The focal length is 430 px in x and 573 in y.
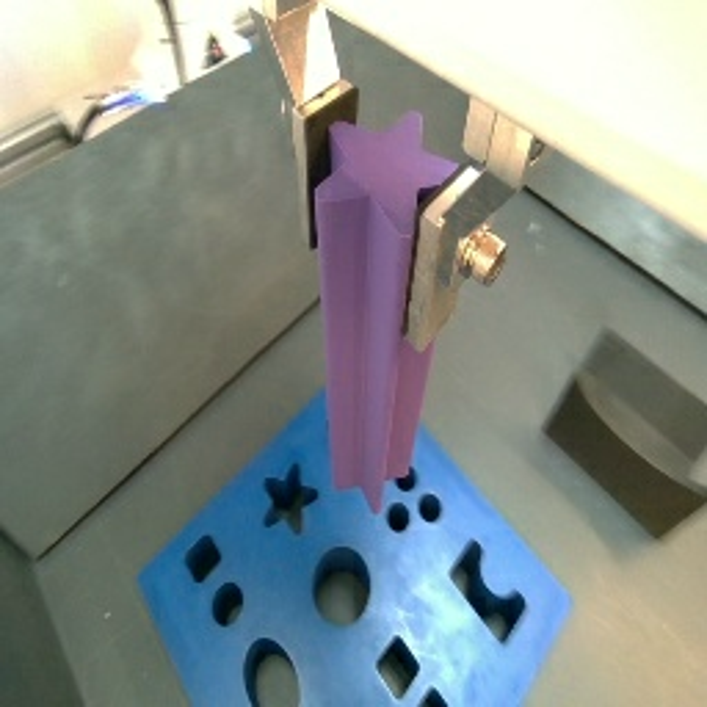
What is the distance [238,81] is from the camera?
1.407ft

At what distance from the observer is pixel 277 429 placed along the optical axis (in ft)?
1.409

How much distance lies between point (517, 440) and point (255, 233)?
30.8cm

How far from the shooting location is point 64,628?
34.8 cm

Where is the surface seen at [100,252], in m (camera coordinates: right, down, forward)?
(-0.214, -0.068, 0.376)

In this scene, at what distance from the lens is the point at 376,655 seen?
295 mm

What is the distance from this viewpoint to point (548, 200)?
1.913 feet

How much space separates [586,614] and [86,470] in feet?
1.434

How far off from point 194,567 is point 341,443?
0.643 feet

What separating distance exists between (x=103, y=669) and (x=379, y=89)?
0.547 meters

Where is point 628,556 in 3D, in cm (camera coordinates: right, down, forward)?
(24.6, 13.1, 37.2)

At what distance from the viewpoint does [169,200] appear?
0.404 m

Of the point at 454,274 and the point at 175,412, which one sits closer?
the point at 454,274

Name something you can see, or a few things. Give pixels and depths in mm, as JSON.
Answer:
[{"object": "blue board", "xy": [415, 581], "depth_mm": 317}]

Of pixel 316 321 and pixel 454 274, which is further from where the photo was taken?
pixel 316 321

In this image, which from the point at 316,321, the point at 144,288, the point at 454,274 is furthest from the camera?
the point at 316,321

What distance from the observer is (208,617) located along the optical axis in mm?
305

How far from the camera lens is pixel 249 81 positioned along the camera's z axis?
43.5 centimetres
